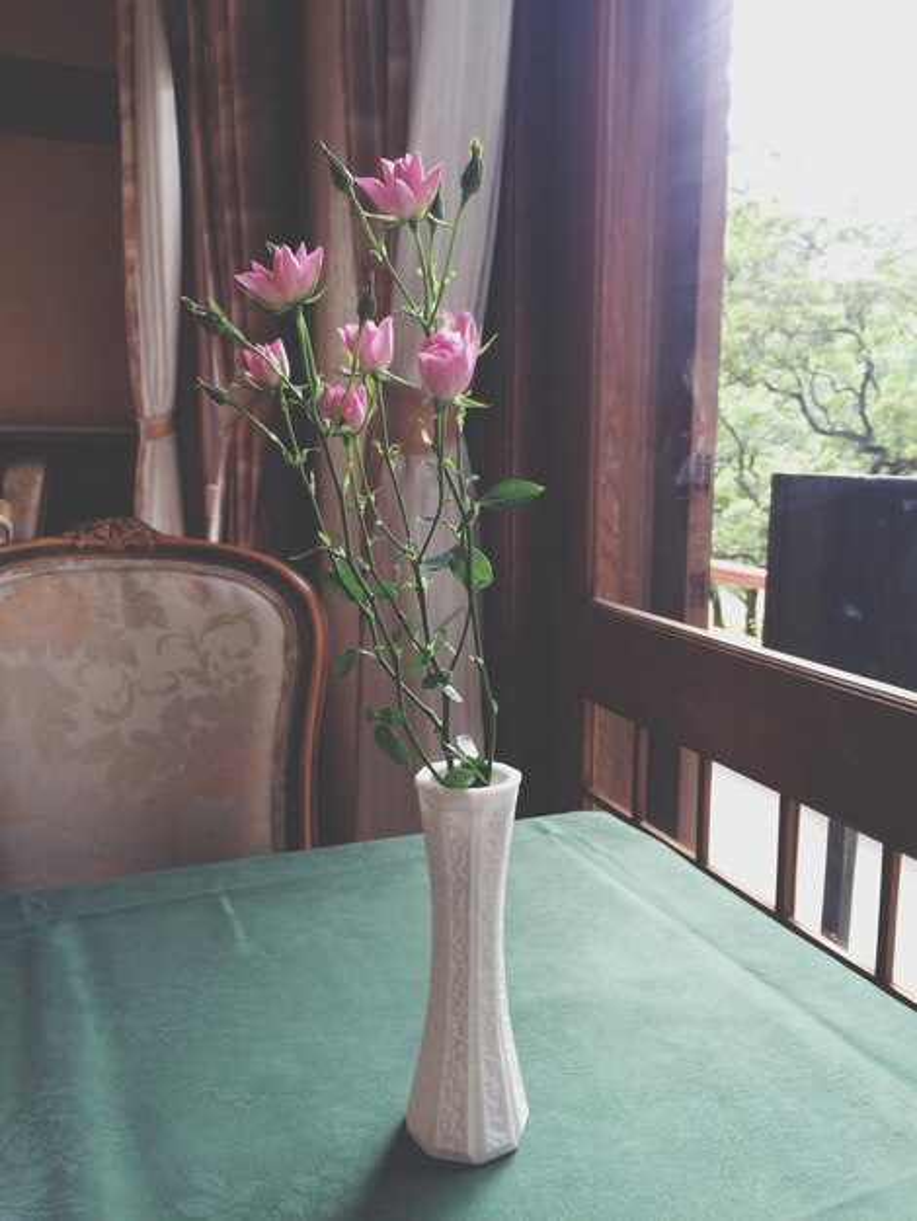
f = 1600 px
how far away is the point at 278,1038 from the camera in this shot
[mm] No need to be exact. -> 1028mm.
I need to know if the bouquet of pink roses is closer than 430mm to the camera. Yes or no? -> No.
Need depth of the point at 777,950 from the camera. [mm] No need to be exact. -> 1156mm.
The point at 22,980 closer than the white ceramic vase? Yes or no? -> No.
Quick check: how far is the bouquet of pink roses located at 350,474 from the white ceramic vase located at 467,976? [mm] No need to be exact. -> 282mm.
Depth-wise, the pink rose bud located at 449,357 or the point at 196,880: which comes first? -> The pink rose bud located at 449,357.
